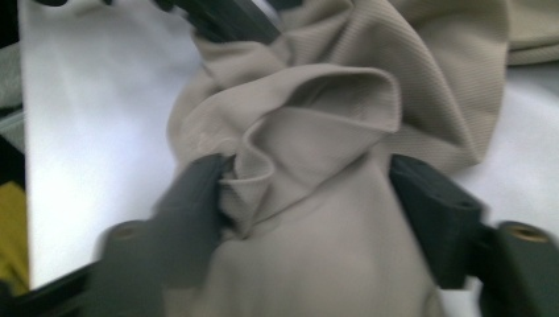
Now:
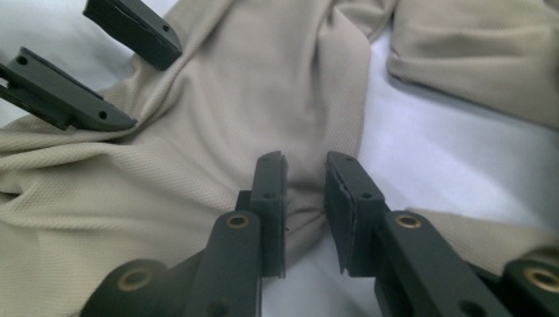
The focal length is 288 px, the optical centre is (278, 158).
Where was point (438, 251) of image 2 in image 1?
on the gripper
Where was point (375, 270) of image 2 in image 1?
on the gripper
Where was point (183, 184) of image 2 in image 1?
out of view
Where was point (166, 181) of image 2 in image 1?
out of view
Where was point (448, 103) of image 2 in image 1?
out of view
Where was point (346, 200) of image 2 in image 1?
on the gripper
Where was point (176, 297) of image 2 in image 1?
on the gripper
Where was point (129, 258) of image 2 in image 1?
out of view
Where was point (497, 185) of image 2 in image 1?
out of view
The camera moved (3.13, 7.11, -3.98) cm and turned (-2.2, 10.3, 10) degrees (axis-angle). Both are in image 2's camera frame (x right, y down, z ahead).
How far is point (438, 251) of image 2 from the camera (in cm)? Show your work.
Same point in image 1: it moves with the camera, so can't triangulate
Depth ≈ 5.8 cm
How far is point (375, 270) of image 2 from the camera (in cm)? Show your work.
Same point in image 1: it moves with the camera, so can't triangulate
Depth ≈ 6.8 cm
